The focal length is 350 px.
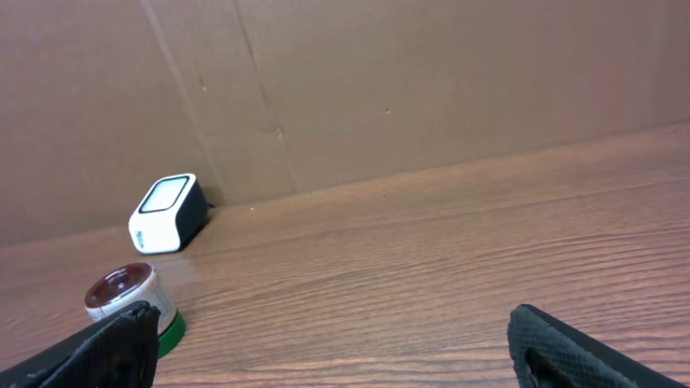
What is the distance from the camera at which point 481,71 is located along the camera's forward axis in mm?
534

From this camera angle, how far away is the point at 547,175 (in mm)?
501

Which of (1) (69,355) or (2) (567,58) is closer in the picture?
(1) (69,355)

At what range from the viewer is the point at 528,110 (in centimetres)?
55.5

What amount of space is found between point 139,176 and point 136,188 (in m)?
0.03

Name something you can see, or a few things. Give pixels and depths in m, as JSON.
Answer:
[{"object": "scanner", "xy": [168, 212], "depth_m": 0.542}, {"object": "cardboard wall", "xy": [431, 86], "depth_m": 0.552}]

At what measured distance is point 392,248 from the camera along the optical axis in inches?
16.96

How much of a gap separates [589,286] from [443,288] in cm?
12.6

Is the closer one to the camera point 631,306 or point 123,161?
point 631,306

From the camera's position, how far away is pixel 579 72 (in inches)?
20.61

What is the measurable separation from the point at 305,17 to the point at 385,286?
1.326ft

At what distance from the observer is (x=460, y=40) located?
0.52 metres

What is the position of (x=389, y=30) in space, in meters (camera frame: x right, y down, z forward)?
(0.072, -0.242, 0.520)

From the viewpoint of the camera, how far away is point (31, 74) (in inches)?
23.80

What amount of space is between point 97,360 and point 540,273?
1.190 feet

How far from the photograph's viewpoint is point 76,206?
2.389 feet

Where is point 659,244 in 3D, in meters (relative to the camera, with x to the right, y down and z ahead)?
(0.306, 0.050, 0.333)
